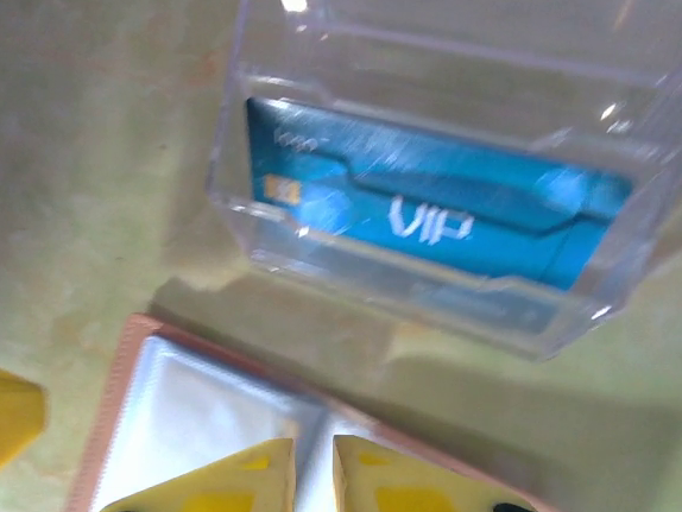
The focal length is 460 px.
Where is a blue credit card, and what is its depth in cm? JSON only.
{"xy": [477, 209], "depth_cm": 11.3}
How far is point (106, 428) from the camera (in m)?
0.19
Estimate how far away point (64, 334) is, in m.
0.19
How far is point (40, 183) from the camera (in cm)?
19.7
